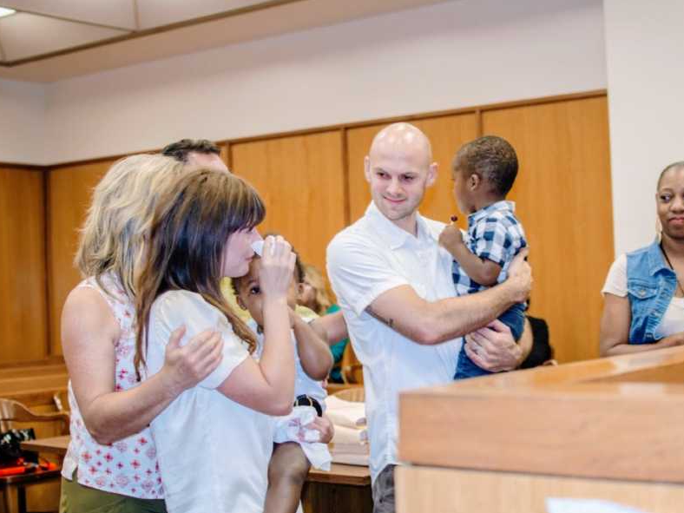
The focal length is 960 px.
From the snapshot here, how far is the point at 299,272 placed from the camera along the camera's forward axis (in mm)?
3525

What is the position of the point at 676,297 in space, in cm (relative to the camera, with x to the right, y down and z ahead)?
(114, 14, 325)

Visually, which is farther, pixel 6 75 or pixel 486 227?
pixel 6 75

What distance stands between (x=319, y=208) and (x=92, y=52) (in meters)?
2.33

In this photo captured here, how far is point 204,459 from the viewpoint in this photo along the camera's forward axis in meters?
1.84

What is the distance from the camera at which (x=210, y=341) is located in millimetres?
1734

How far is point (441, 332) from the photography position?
2.33 m

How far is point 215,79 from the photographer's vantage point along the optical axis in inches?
315

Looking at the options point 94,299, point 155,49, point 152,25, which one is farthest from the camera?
point 155,49

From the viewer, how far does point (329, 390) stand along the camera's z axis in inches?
210

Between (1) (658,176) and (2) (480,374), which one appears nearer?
(2) (480,374)

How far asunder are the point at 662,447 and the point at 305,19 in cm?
658

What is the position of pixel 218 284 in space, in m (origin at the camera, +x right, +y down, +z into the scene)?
(-0.25, 0.06, 1.98)

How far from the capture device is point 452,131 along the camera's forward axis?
6774 mm

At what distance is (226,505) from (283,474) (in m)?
0.62

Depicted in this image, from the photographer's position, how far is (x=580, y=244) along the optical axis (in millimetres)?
6313

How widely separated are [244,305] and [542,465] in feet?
6.31

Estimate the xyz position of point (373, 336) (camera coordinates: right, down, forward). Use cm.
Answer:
(8, 21, 254)

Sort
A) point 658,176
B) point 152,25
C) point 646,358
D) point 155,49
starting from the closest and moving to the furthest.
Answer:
point 646,358
point 658,176
point 152,25
point 155,49

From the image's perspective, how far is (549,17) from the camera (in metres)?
6.31

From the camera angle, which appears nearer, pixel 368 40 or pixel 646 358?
pixel 646 358

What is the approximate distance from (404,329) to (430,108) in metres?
4.71

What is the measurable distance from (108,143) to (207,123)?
1.20 m
